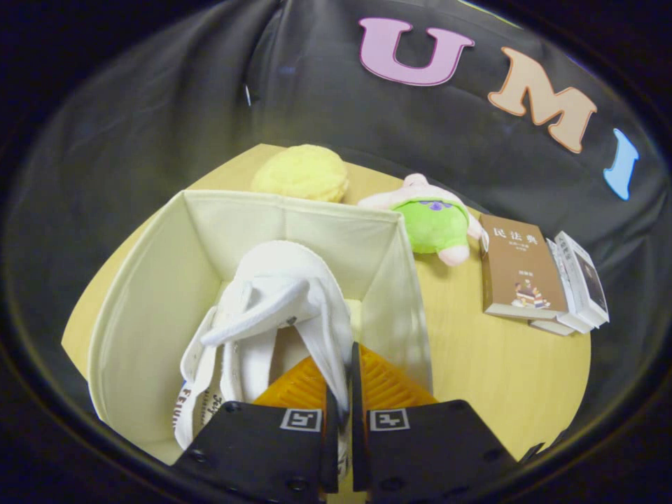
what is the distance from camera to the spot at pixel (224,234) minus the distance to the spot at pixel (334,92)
-35.6cm
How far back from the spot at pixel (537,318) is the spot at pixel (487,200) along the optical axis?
36.0cm
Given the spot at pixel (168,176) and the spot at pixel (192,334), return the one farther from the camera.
The spot at pixel (168,176)
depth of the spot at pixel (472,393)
22.4cm
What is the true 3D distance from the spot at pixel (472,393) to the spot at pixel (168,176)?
95.9cm
